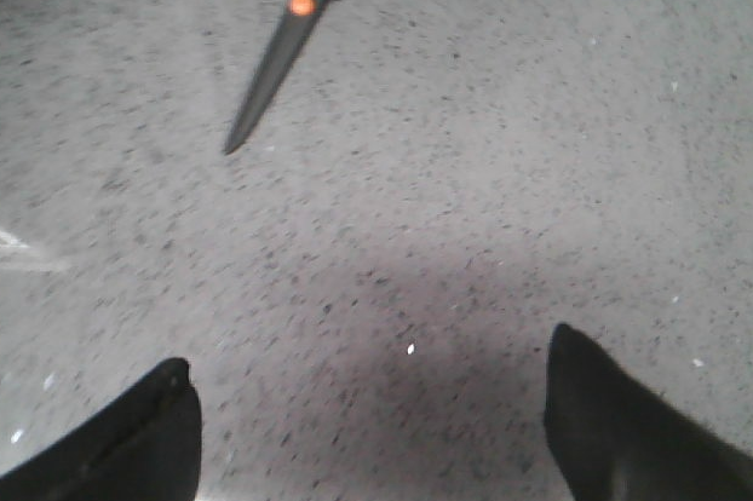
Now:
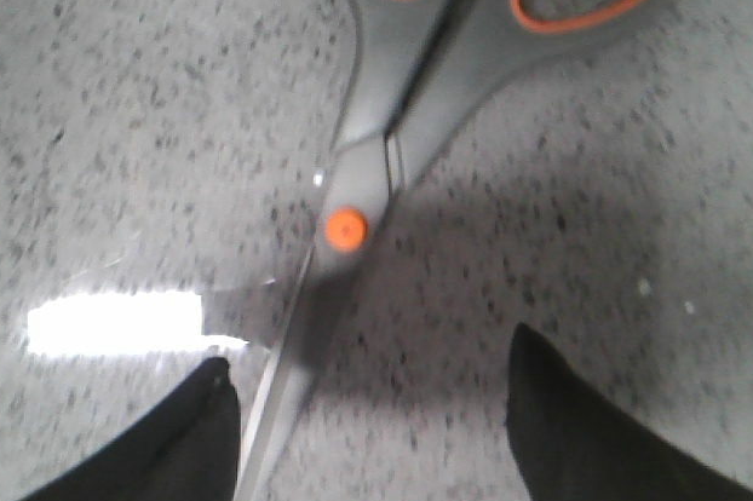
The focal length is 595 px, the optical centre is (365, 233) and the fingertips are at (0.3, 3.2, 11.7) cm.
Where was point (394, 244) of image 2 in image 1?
[327, 19]
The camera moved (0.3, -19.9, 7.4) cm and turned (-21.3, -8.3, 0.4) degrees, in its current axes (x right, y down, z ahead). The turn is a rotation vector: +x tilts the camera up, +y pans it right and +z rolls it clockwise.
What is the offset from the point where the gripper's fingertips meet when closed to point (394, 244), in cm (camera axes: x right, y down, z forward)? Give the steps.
Same point in image 1: (327, 19)
Lens distortion: small
With the camera's turn undone = (327, 19) rotated by (21.3, 8.3, -0.4) degrees = (413, -286)
Shift in y = -286 - 244 = -530 px
Pixels from centre = -286 - 233 = -519 px
Depth = (focal length · move down - pixels from centre · move ahead) / shift = (595 · (-19.9) - (-519) · 7.4) / (-530) = (-11840.5 - (-3840.6)) / (-530) = -7999.9 / (-530) = 15.1 cm
Right of the camera = (x - centre x) · depth / focal length = (394 - 365) · 15.1 / 595 = 0.7 cm
Down from the camera = (y - centre y) · depth / focal length = (244 - 233) · 15.1 / 595 = 0.3 cm
Offset = (right, down, depth) - fingertips = (0.7, 0.3, 15.1) - (0.3, 3.2, 11.7) = (0.4, -2.9, 3.4) cm
Between the fingers? no
